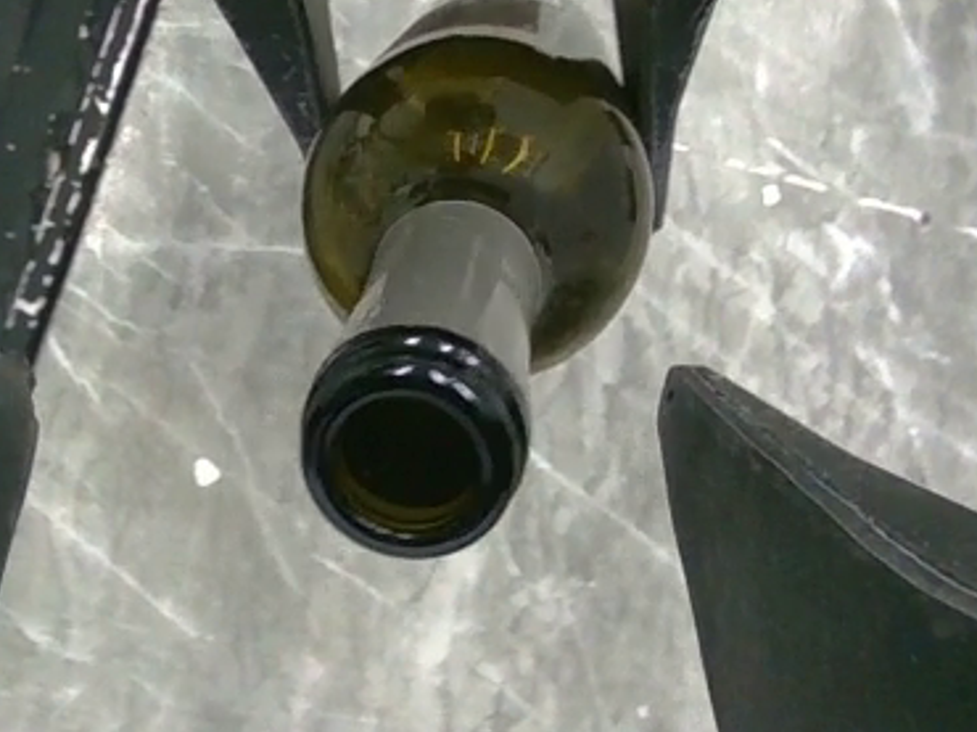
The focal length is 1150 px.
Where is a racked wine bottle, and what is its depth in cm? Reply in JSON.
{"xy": [473, 204], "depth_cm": 19.3}
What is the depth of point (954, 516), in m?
0.093
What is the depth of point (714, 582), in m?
0.125
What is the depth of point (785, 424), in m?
0.116
